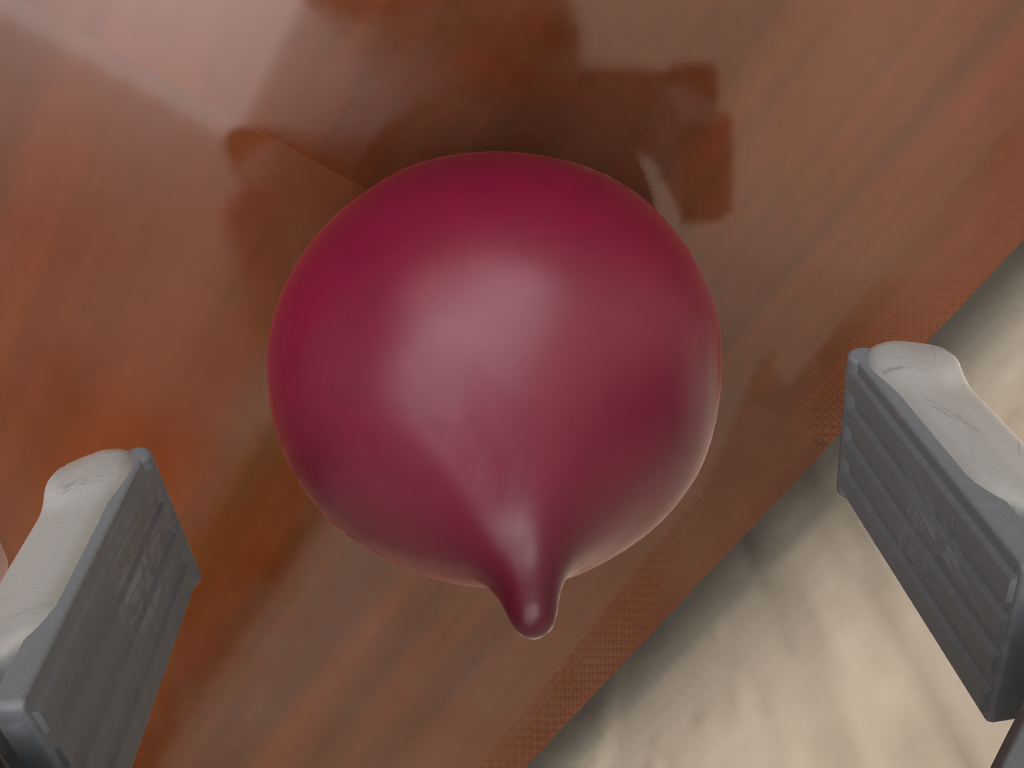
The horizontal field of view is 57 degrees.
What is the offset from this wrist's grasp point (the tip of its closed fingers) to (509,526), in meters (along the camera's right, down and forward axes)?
(0.000, 0.007, -0.014)

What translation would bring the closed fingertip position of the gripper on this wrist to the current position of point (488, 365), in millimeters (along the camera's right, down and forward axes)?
(-2, -14, -16)

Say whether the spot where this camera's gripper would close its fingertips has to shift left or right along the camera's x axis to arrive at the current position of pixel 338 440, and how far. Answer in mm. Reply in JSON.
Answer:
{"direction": "left", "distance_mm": 23}

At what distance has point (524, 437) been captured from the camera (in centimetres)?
12.1

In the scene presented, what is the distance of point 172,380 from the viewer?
184mm

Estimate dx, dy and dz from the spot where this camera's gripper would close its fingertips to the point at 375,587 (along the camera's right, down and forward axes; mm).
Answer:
(-31, 35, 80)

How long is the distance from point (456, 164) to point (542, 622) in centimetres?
6.4

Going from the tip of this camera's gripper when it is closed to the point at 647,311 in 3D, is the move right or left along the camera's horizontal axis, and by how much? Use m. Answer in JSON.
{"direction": "right", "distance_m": 0.019}

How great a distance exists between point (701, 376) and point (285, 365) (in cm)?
6.0

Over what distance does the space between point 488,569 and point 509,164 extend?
56 millimetres

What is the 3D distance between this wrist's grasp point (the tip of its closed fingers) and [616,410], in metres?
0.020

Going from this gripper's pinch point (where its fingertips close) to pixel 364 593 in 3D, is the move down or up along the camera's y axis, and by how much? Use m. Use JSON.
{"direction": "down", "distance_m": 0.037}

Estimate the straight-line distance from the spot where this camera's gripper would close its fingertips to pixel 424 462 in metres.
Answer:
0.017

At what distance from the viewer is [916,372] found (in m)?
0.119

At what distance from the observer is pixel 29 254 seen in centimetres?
16.9

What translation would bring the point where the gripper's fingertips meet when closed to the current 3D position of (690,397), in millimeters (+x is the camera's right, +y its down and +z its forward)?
(26, -10, -3)

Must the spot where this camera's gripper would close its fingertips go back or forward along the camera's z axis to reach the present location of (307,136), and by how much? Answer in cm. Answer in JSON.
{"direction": "forward", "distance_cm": 2.5}

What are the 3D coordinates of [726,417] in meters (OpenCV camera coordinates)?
(0.045, 0.007, 0.197)

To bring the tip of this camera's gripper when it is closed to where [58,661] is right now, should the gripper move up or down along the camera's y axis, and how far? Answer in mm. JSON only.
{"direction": "down", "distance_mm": 18}

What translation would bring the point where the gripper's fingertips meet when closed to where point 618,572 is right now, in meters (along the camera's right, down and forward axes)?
(0.025, 0.032, 0.083)
